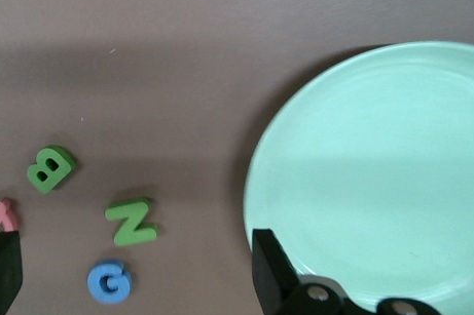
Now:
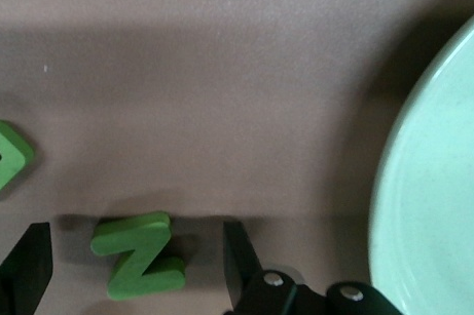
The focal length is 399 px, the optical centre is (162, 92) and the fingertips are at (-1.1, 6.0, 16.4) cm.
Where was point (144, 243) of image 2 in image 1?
[134, 213]
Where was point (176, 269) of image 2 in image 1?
[151, 227]
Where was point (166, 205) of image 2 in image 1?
[147, 192]
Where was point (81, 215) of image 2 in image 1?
[101, 197]
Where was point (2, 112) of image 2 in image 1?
[59, 141]
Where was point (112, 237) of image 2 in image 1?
[116, 209]
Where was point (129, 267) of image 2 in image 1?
[125, 227]
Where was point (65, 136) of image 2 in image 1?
[92, 155]
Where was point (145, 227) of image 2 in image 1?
[134, 204]
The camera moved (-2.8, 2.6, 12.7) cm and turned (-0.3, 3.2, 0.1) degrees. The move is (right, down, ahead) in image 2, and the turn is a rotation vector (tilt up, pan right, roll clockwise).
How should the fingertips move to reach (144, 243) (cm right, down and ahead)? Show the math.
Match in image 1: (134, 213)
Lens distortion: small
Corrected for the turn = (134, 213) rotated by (0.3, -3.2, -0.1) degrees = (112, 211)
Parallax in x = 112 − 144 = -32 px
Pixels from centre = 112 − 162 = -50 px
Depth = (focal length × move right − pixels from centre × move ahead) ÷ parallax = (399 × (-2.8) − (-50) × 12.7) ÷ (-32) = (-1117.2 − (-635)) ÷ (-32) = -482.2 ÷ (-32) = 15.1 cm
Right of the camera = (x − centre x) × depth ÷ focal length = (144 − 162) × 15.1 ÷ 399 = -0.7 cm
Down from the camera = (y − centre y) × depth ÷ focal length = (243 − 92) × 15.1 ÷ 399 = 5.7 cm
Offset = (right, down, depth) − fingertips = (-0.7, 5.7, 15.1) − (-1.1, 6.0, 16.4) = (0.4, -0.3, -1.3) cm
Between the fingers? yes
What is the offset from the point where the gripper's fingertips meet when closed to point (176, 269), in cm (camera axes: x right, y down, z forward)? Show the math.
Match in image 1: (151, 227)
Lens distortion: small
Corrected for the turn = (151, 227) rotated by (0.3, -3.2, -0.1) degrees = (129, 225)
Parallax in x = 129 − 176 = -47 px
Pixels from centre = 129 − 162 = -33 px
Depth = (focal length × move right − pixels from centre × move ahead) ÷ parallax = (399 × (-2.8) − (-33) × 12.7) ÷ (-47) = (-1117.2 − (-419.1)) ÷ (-47) = -698.1 ÷ (-47) = 14.9 cm
Right of the camera = (x − centre x) × depth ÷ focal length = (176 − 162) × 14.9 ÷ 399 = 0.5 cm
Down from the camera = (y − centre y) × depth ÷ focal length = (269 − 92) × 14.9 ÷ 399 = 6.6 cm
Offset = (right, down, depth) − fingertips = (0.5, 6.6, 14.9) − (-1.1, 6.0, 16.4) = (1.6, 0.6, -1.5) cm
Between the fingers? yes
